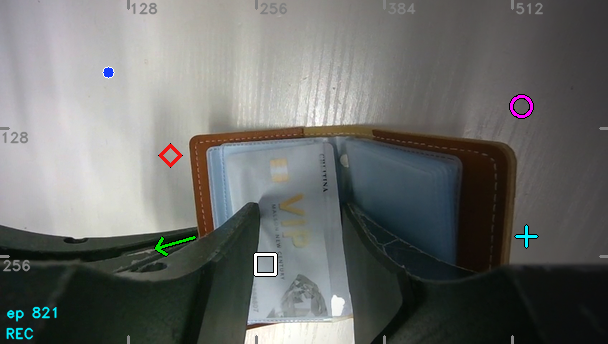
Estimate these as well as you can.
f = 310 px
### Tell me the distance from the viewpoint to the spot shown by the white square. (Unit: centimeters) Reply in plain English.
15.6 cm or so.

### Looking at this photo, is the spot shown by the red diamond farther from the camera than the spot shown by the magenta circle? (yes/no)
Yes

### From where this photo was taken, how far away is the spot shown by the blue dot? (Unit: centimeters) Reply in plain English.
It's 19.4 cm away.

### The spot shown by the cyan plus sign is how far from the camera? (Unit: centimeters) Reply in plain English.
Approximately 12.8 cm.

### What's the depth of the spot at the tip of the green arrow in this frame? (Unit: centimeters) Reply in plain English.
Roughly 14.9 cm from the viewpoint.

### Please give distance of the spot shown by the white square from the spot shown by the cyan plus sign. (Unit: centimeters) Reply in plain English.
roughly 11.7 cm

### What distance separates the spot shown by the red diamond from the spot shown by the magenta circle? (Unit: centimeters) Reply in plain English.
That's roughly 18.2 cm.

